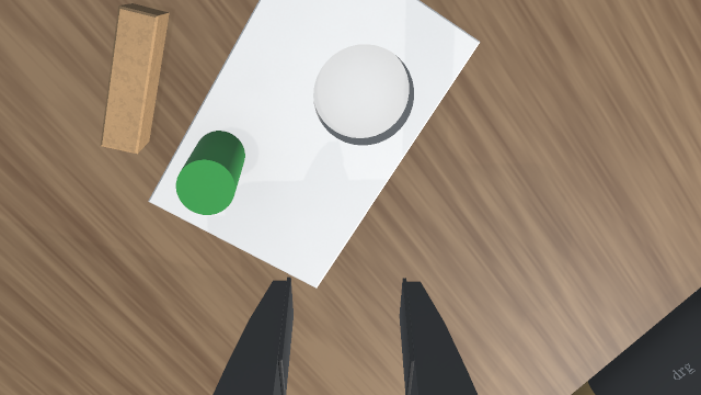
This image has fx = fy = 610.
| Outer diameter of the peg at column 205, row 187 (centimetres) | 1.8 |
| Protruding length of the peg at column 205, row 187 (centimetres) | 3.9 |
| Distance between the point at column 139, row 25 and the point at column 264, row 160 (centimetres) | 6.4 |
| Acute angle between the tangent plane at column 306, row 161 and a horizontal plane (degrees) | 0 |
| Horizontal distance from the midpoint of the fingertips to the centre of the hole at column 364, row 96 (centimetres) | 2.9 |
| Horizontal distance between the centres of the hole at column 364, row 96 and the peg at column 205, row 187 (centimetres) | 5.8 |
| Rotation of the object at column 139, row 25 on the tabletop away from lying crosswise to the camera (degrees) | 76 |
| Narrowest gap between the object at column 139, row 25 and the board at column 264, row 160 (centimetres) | 1.1 |
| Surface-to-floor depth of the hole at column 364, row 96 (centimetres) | 1.1 |
